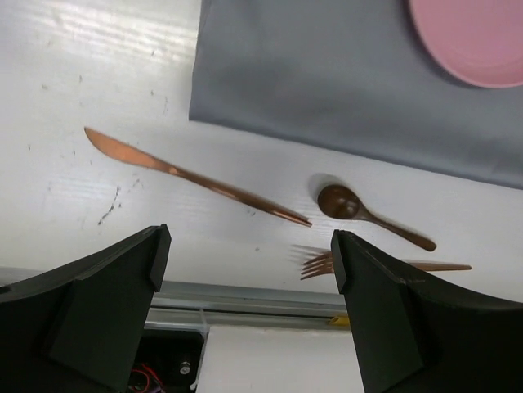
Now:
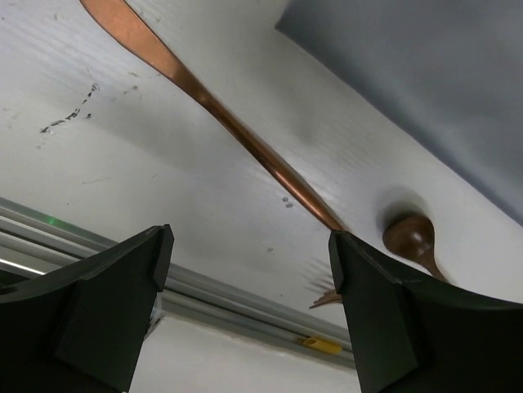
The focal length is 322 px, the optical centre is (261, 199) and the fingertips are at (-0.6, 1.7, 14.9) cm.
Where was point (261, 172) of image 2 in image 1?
[225, 200]
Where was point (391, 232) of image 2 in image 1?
[323, 204]
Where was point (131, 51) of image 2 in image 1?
[130, 163]
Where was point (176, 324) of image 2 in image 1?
[219, 331]
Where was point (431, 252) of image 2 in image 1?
[360, 206]
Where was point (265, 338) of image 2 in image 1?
[293, 325]
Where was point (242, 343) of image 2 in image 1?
[276, 334]
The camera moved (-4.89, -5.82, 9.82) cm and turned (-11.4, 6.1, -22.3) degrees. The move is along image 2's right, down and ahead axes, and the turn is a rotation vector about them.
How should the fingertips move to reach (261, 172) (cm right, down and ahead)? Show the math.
Same point in image 1: (225, 200)
Lens distortion: small
Without the rotation = (225, 200) rotated by (11.4, -6.1, 22.3) degrees = (204, 115)
Disparity in x = 204 − 261 = -57 px
Pixels from centre = 204 − 261 = -57 px
Depth = (focal length × move right − pixels from centre × move ahead) ÷ disparity = (322 × (-4.89) − (-57) × 9.82) ÷ (-57) = (-1574.58 − (-559.74)) ÷ (-57) = -1014.84 ÷ (-57) = 17.8 cm
Right of the camera = (x − centre x) × depth ÷ focal length = (261 − 261) × 17.8 ÷ 322 = 0.0 cm
Down from the camera = (y − centre y) × depth ÷ focal length = (172 − 199) × 17.8 ÷ 322 = -1.5 cm
From the fingertips = (right, down, depth) − fingertips = (0.0, -1.5, 17.8) − (-0.6, 1.7, 14.9) = (0.6, -3.2, 2.9) cm
Would closing now pinch that exact spot? no
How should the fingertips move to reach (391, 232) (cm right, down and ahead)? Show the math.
Same point in image 1: (323, 204)
Lens distortion: small
Without the rotation = (323, 204) rotated by (11.4, -6.1, 22.3) degrees = (295, 158)
Disparity in x = 295 − 391 = -96 px
Pixels from centre = 295 − 261 = 34 px
Depth = (focal length × move right − pixels from centre × move ahead) ÷ disparity = (322 × (-4.89) − 34 × 9.82) ÷ (-96) = (-1574.58 − 333.88) ÷ (-96) = -1908.46 ÷ (-96) = 19.9 cm
Right of the camera = (x − centre x) × depth ÷ focal length = (391 − 261) × 19.9 ÷ 322 = 8.0 cm
Down from the camera = (y − centre y) × depth ÷ focal length = (232 − 199) × 19.9 ÷ 322 = 2.0 cm
From the fingertips = (right, down, depth) − fingertips = (8.0, 2.0, 19.9) − (-0.6, 1.7, 14.9) = (8.6, 0.3, 5.0) cm
Would closing now pinch that exact spot? no
